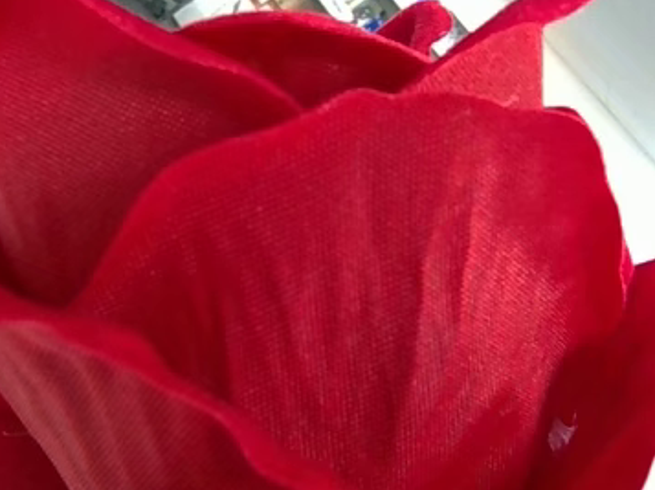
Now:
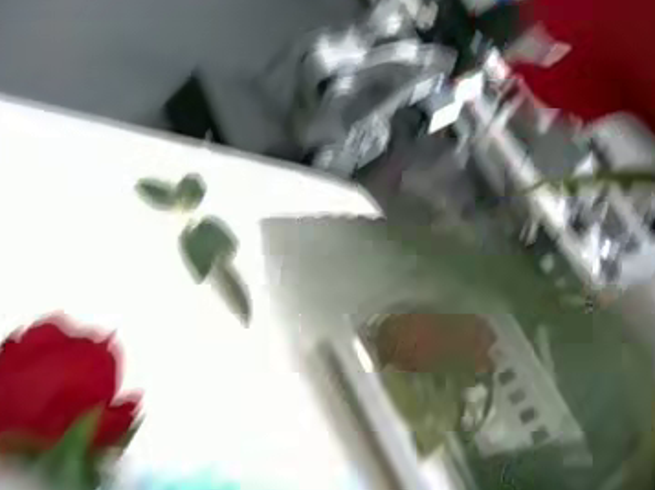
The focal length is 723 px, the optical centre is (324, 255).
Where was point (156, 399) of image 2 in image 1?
out of view
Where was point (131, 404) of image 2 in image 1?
out of view
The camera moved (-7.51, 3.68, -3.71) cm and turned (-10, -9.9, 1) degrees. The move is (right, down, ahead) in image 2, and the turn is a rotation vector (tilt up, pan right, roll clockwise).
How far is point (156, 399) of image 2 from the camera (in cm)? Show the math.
Match in image 1: out of view, so can't triangulate
Estimated depth ≈ 48.9 cm
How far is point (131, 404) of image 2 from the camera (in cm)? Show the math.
Match in image 1: out of view, so can't triangulate
Estimated depth ≈ 37.1 cm
